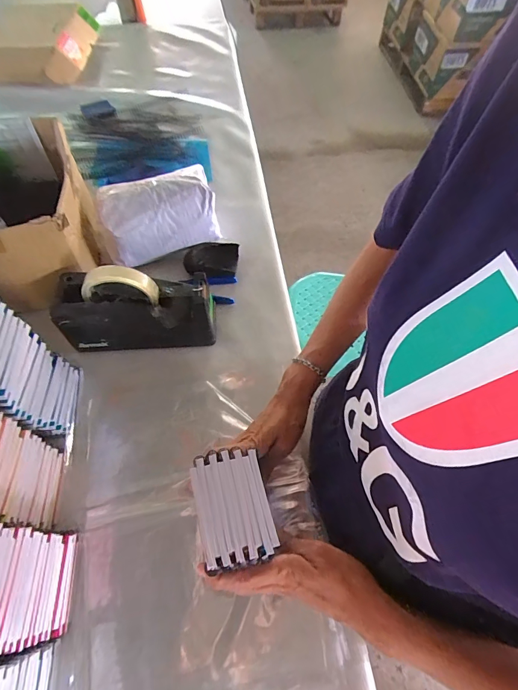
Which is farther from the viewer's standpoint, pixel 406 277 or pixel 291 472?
pixel 291 472

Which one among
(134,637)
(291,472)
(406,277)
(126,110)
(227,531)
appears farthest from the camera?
(126,110)

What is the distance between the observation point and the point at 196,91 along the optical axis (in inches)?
33.84

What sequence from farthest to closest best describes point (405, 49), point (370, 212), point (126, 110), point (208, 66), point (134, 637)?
point (405, 49), point (370, 212), point (208, 66), point (126, 110), point (134, 637)

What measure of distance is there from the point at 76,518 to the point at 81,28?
1122mm

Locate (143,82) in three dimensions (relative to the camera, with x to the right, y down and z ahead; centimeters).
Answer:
(-27.9, -63.2, 89.4)

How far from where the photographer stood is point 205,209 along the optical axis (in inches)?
22.23

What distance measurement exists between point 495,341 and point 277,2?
9.104 feet

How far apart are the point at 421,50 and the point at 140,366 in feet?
7.35

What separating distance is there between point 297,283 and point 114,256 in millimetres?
469

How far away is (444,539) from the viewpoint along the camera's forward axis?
217 mm

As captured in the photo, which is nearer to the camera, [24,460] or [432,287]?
[432,287]

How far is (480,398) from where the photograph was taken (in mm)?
204

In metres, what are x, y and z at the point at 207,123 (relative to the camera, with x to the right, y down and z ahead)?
(-0.110, -0.475, 0.797)

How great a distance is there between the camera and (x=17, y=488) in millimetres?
369

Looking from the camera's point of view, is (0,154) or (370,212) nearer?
(0,154)

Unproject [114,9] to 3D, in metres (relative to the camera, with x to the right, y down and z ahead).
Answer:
(-0.429, -0.997, 1.106)

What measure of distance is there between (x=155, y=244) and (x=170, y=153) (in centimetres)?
27.2

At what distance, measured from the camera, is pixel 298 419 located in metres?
0.41

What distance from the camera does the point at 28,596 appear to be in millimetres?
327

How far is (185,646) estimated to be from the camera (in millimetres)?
365

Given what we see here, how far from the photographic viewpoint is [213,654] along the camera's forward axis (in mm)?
364

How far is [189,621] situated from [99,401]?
0.28 metres
